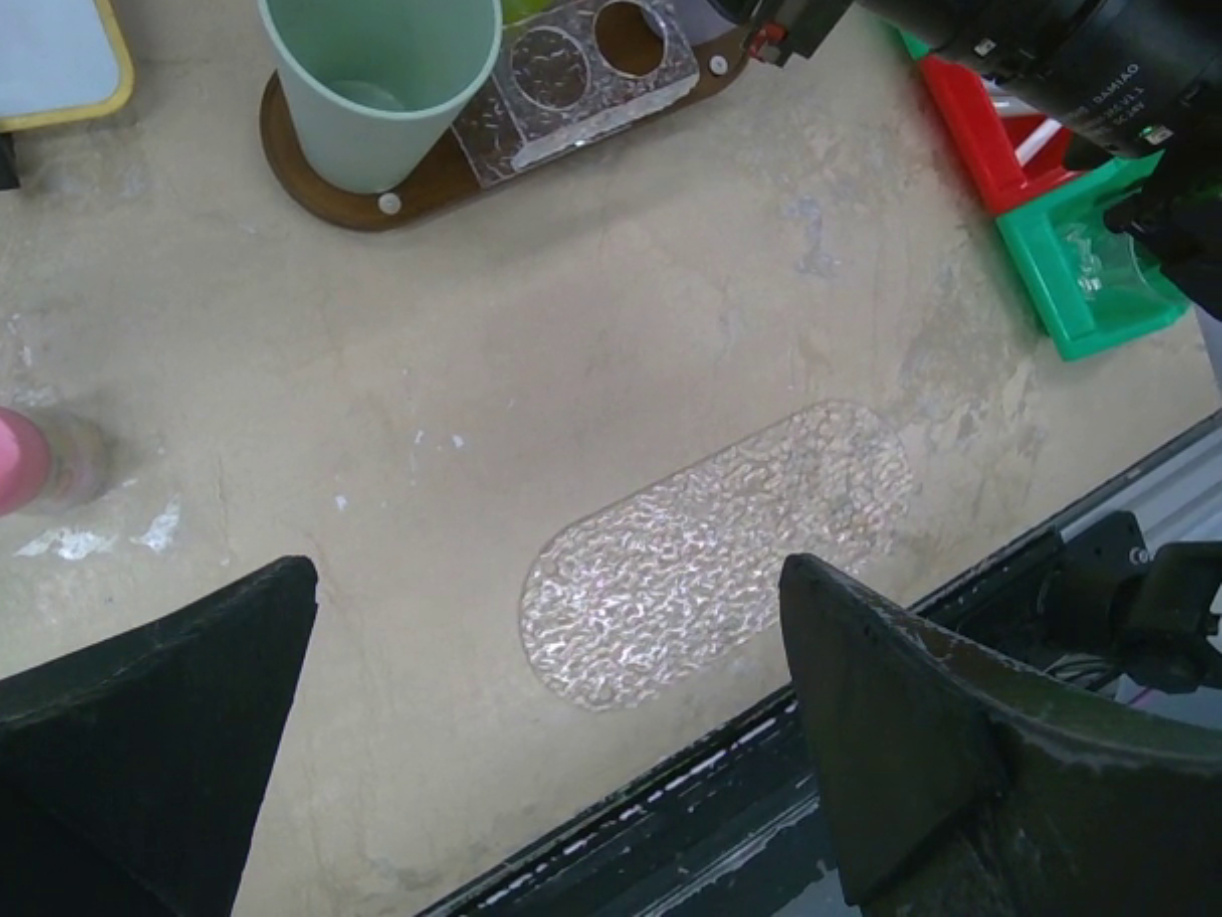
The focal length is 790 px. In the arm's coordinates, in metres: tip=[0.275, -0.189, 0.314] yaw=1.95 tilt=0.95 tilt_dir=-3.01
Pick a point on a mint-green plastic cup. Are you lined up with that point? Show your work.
Mint-green plastic cup: at (388, 37)
Going straight down, the gripper lands at: (389, 526)
Gap right in the picture ≈ -0.014 m
Gap up in the picture ≈ 0.229 m
Picture right, in the arm's axes = (cos(yaw), sin(yaw)) = (cos(1.95), sin(1.95)) = (-0.370, 0.929)
Picture up, in the arm's axes = (-sin(yaw), cos(yaw)) = (-0.929, -0.370)
Move = gap right * picture right + gap up * picture up = -0.014 * (-0.370, 0.929) + 0.229 * (-0.929, -0.370) = (-0.208, -0.098) m
New position = tip + move = (0.275, -0.189) + (-0.208, -0.098) = (0.067, -0.287) m
Distance to move = sqrt((-0.208)^2 + (-0.098)^2) = 0.230 m
Lined up (within 0.02 m)? 0.230 >= 0.02, so no
